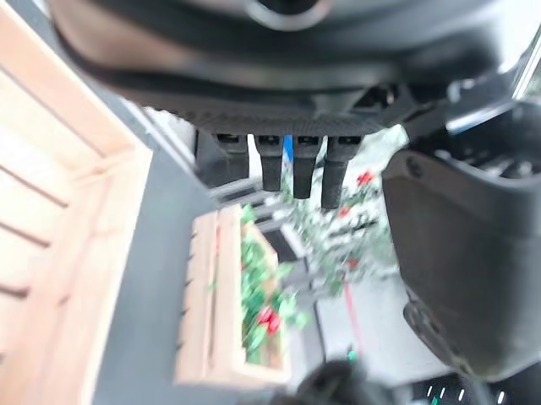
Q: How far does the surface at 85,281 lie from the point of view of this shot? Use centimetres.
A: 30.5 centimetres
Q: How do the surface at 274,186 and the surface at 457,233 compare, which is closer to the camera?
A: The surface at 457,233
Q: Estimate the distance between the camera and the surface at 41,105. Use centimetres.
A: 32.5 centimetres
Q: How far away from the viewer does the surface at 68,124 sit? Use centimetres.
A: 34.9 centimetres
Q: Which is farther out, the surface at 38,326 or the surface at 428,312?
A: The surface at 38,326
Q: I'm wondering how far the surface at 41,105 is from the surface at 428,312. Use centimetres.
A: 46.3 centimetres
